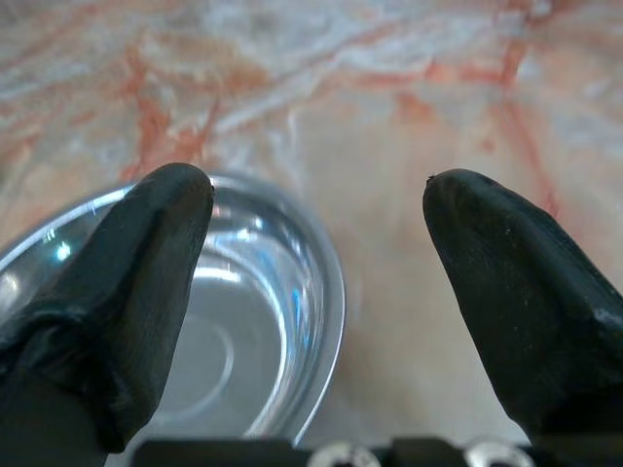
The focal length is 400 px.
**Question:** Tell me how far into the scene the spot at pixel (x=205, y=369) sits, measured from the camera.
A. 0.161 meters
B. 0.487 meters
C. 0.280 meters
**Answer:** A

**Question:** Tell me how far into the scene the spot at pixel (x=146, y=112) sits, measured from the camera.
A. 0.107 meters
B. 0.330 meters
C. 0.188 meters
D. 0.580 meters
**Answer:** B

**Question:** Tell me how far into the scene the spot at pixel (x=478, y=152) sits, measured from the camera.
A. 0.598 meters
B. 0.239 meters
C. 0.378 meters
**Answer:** B

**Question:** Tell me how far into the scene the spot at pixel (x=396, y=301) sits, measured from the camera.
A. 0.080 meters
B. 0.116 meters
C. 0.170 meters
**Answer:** C

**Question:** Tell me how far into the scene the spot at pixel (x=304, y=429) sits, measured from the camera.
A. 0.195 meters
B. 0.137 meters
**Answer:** B

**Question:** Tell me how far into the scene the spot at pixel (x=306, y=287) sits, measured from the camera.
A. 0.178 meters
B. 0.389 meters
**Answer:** A

